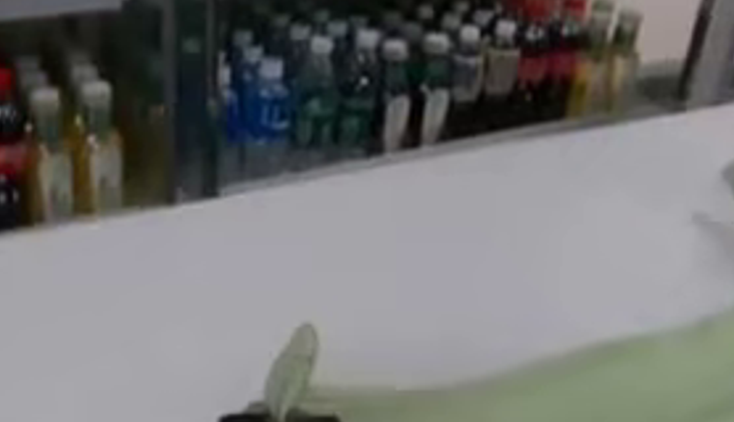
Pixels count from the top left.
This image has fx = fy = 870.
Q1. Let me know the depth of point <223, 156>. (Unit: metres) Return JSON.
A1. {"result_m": 1.27}

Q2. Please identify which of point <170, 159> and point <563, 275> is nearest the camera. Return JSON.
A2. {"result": "point <563, 275>"}

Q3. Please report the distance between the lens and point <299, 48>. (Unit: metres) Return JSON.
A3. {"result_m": 1.32}

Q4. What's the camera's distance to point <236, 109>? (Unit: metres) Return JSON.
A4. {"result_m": 1.25}

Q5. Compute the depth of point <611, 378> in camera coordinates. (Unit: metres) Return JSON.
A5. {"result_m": 0.37}

